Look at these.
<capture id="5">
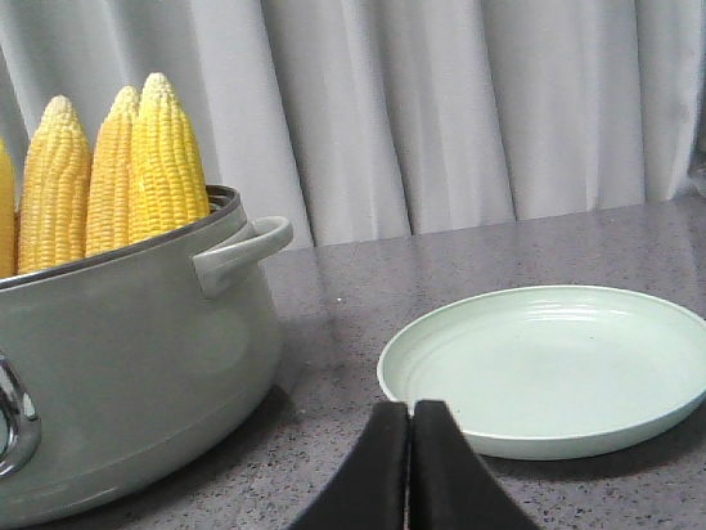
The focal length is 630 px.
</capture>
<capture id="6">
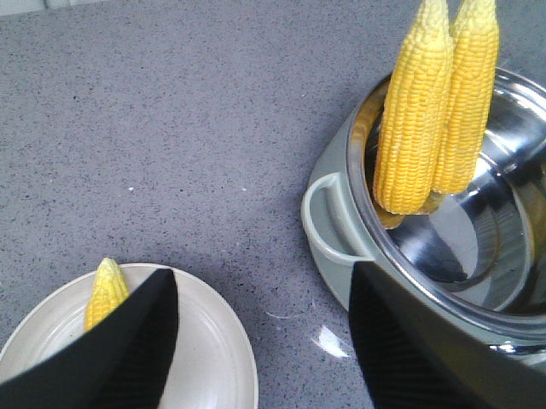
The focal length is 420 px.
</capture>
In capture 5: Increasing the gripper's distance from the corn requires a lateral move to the right.
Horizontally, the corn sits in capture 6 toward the right.
